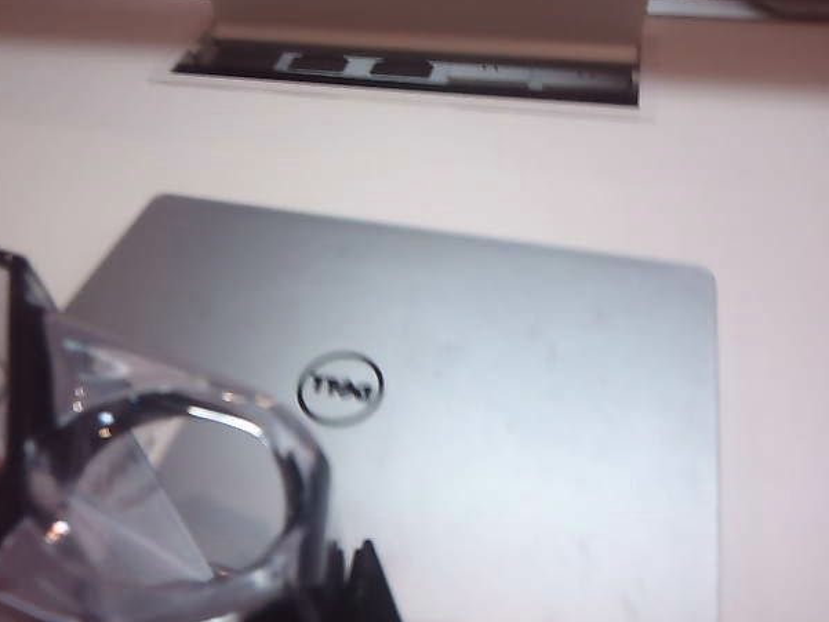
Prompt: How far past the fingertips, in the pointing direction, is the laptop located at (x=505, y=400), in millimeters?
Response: around 157mm

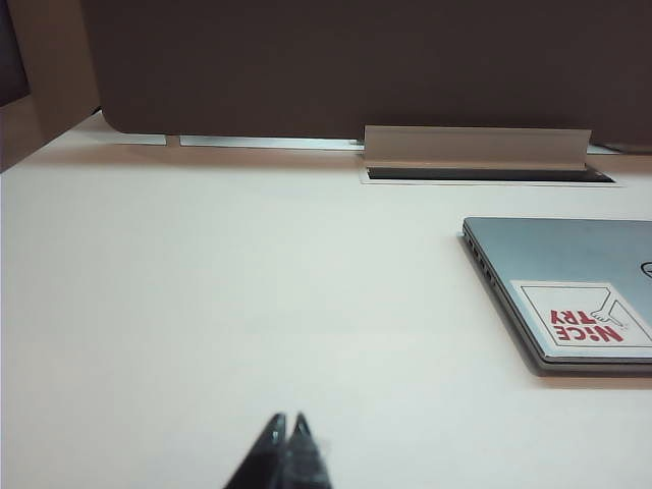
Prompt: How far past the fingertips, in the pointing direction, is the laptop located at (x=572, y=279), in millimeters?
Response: around 289mm

